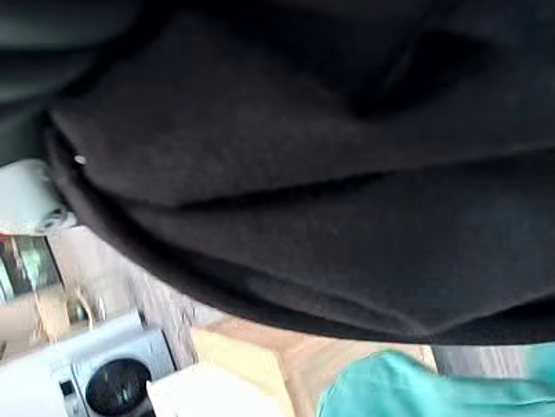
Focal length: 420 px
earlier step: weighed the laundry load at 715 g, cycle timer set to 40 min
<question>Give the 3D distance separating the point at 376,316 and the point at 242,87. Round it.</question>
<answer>0.05 meters</answer>
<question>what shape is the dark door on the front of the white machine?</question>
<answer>round</answer>
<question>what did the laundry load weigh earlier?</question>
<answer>it weighed 715 g.</answer>
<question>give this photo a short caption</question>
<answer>dark fabric held up close in a laundry area</answer>
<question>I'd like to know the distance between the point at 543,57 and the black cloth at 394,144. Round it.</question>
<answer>0.03 meters</answer>
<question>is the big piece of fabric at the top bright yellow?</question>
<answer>no, it's black.</answer>
